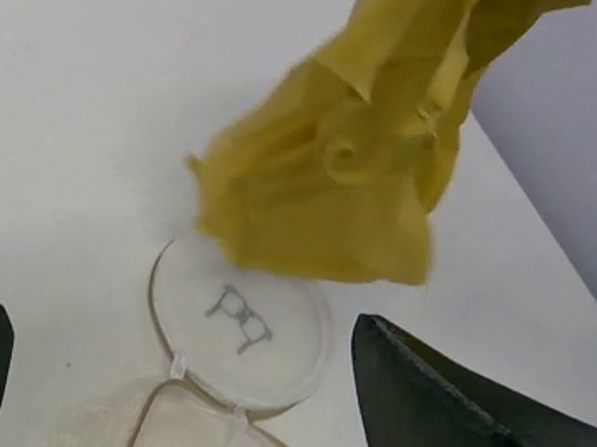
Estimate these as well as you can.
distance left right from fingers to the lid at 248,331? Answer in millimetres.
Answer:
Looks like 37 mm right.
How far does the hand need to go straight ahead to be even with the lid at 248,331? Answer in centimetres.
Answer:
About 20.4 cm along the axis.
